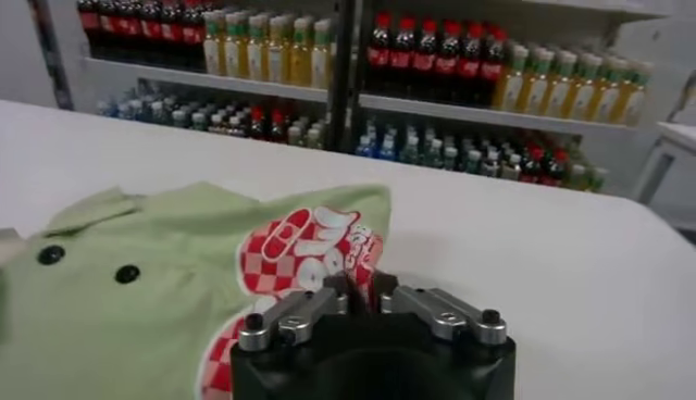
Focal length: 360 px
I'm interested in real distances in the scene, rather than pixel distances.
Compute the norm of the vector from the spot at (x=137, y=15) to the spot at (x=629, y=55). A rough figure will do.
=> Just about 166 centimeters.
Find the depth of the spot at (x=99, y=55). A rough figure will do.
=> Somewhere near 125 centimeters.
How far would I have to move to get from the spot at (x=159, y=109) to the spot at (x=544, y=244) in a straight line? A rough figure will do.
=> 135 centimeters or so.
Please report the distance between the lens and the spot at (x=629, y=55). A rough figure will do.
=> The depth is 122 centimeters.
